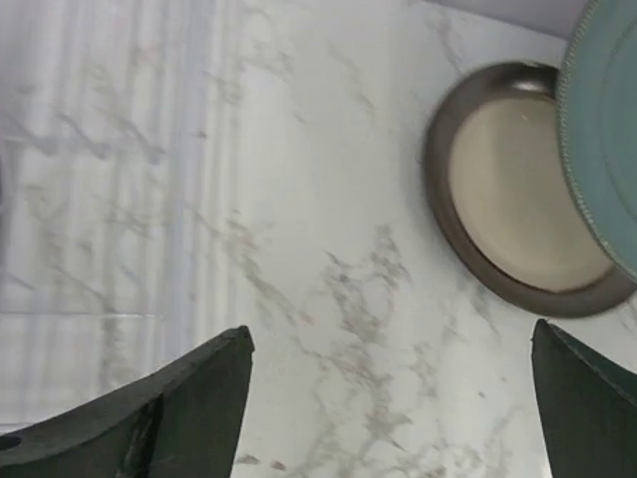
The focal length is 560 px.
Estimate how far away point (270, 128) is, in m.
0.419
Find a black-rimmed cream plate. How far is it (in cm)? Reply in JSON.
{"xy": [496, 191], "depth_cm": 46.8}
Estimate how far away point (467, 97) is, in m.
0.446
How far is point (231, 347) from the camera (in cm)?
12.9
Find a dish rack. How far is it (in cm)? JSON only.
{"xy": [90, 19], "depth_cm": 39.6}
